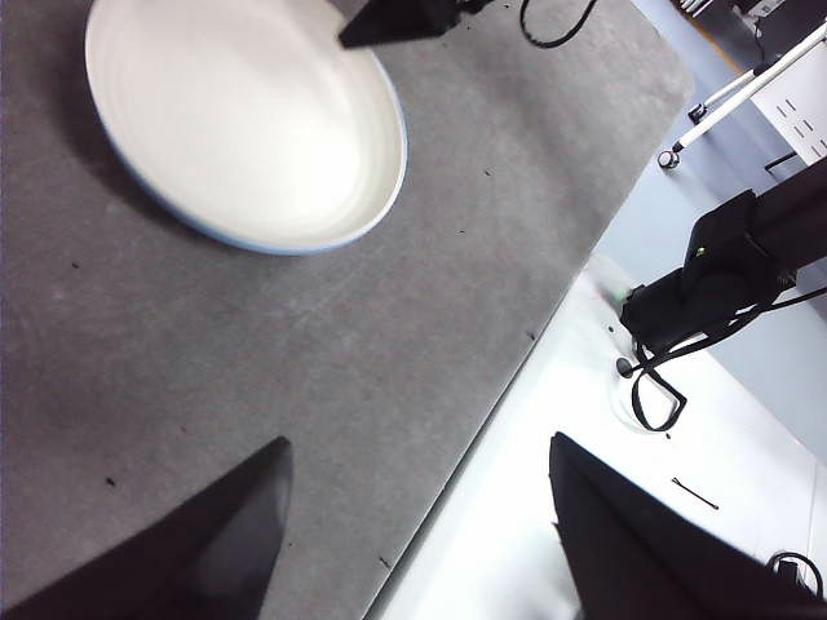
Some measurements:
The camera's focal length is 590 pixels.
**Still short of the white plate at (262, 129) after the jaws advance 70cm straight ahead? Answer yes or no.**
No

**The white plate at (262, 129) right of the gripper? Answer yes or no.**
No

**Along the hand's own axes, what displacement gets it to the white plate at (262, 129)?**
Left by 11.7cm; up by 4.5cm; forward by 34.1cm

